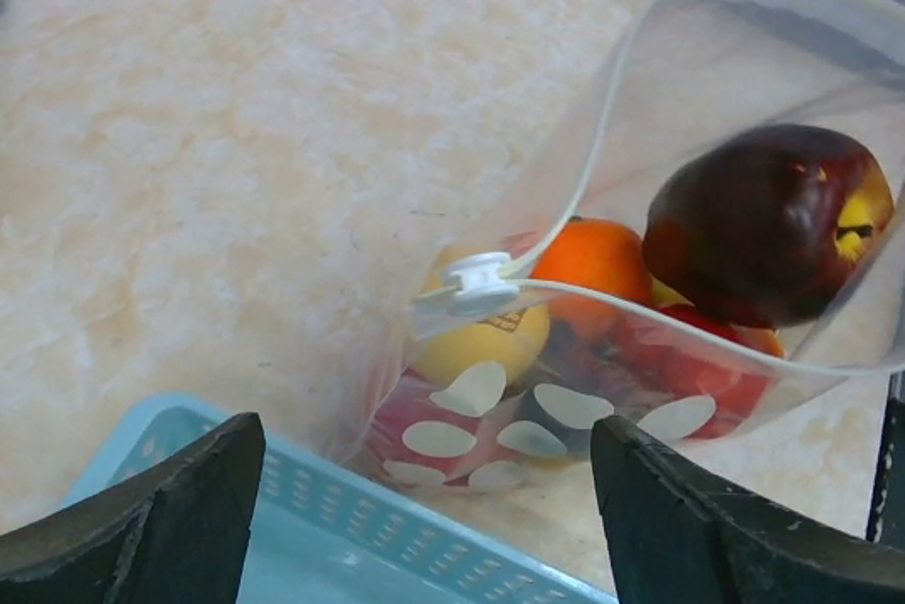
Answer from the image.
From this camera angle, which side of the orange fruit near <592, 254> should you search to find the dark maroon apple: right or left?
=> Right
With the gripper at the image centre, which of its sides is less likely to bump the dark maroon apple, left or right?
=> Left
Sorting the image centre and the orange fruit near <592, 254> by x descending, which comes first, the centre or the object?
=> The object
